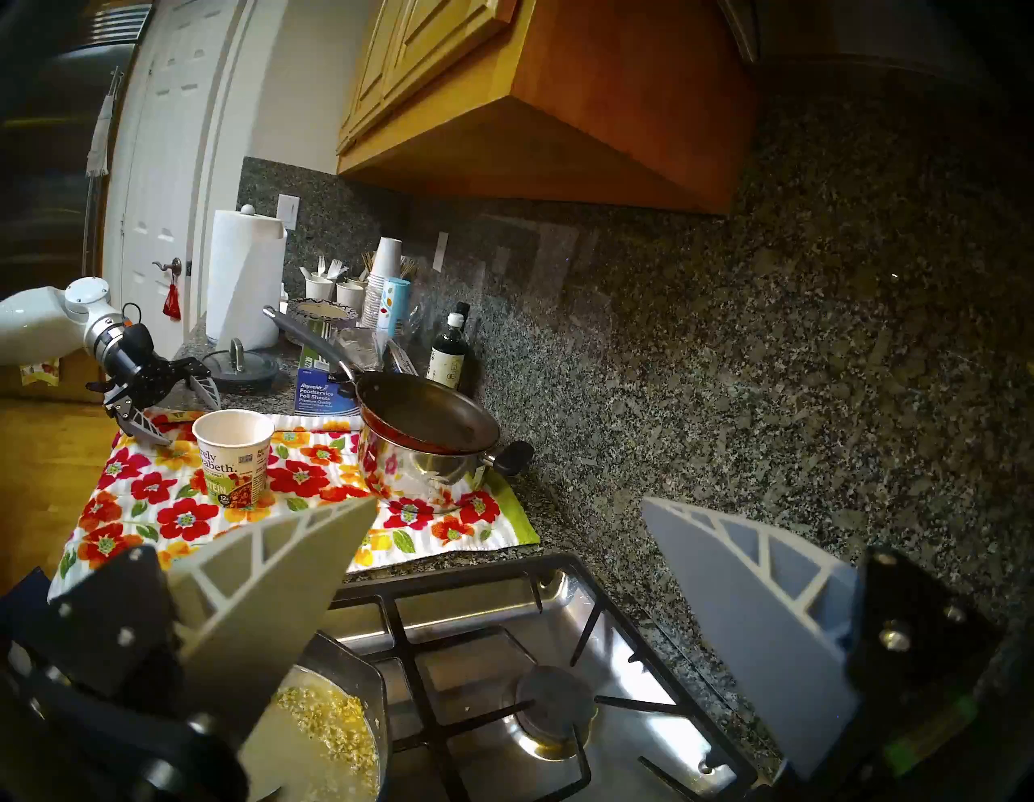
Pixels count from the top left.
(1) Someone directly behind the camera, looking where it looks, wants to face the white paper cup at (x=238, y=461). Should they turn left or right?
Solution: left
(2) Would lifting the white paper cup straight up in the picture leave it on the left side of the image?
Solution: yes
